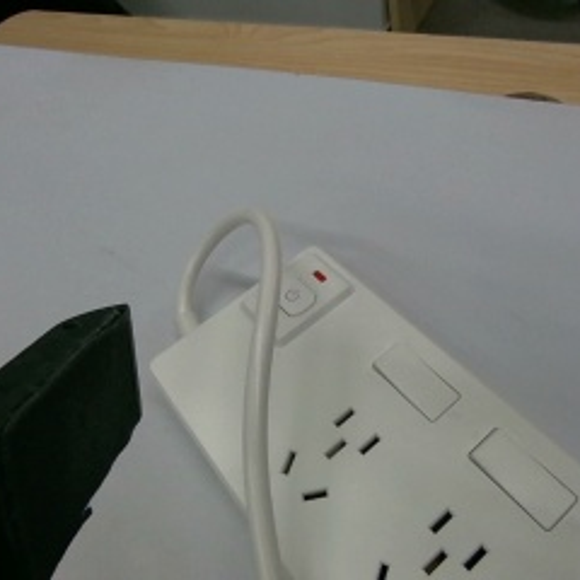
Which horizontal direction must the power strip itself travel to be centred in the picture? left
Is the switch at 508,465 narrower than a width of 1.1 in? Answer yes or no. yes
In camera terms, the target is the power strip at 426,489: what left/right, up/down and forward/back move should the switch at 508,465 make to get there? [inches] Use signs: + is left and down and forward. [1.0, 0.3, 0.0]
